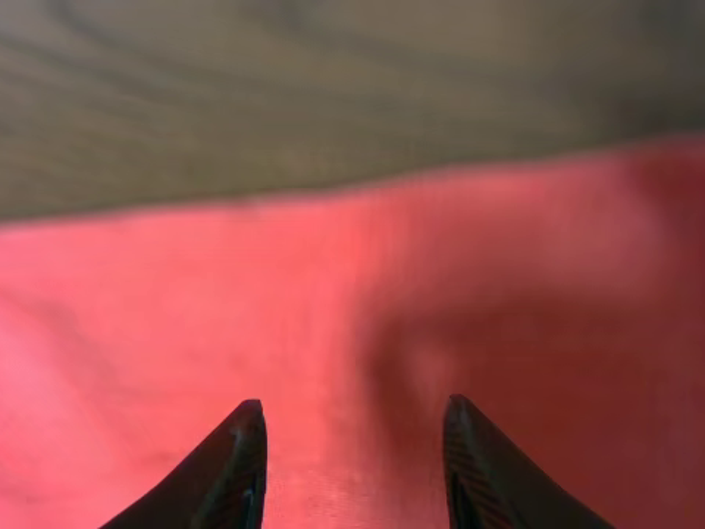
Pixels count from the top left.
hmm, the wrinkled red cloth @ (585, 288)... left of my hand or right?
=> right
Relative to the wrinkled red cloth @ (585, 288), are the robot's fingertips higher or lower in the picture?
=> lower
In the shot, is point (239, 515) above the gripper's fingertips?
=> no
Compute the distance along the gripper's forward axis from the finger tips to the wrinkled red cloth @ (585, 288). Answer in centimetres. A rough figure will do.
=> approximately 4 cm
